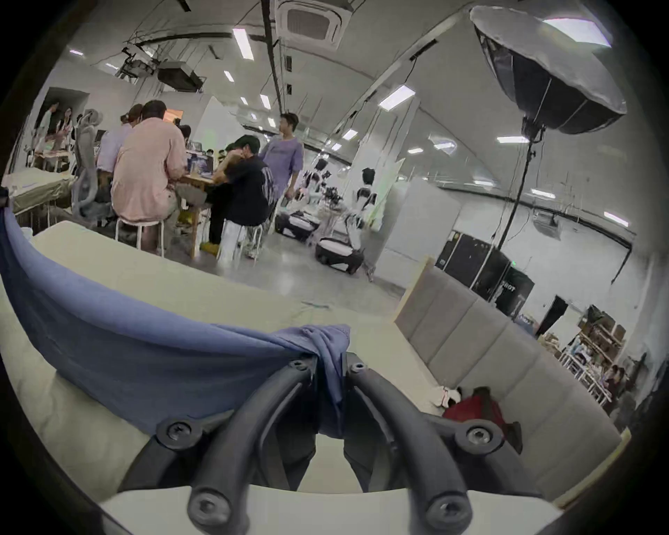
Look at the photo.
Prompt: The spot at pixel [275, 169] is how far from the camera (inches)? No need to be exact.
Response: about 69 in

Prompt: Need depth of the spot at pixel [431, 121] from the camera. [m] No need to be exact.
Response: about 4.99 m

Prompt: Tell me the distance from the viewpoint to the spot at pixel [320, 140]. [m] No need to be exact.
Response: about 6.63 m

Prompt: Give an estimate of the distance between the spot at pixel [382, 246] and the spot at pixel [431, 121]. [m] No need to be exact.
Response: about 5.64 m

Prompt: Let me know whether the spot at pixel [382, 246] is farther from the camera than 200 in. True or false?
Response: false

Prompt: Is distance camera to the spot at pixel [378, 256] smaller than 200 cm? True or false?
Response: false

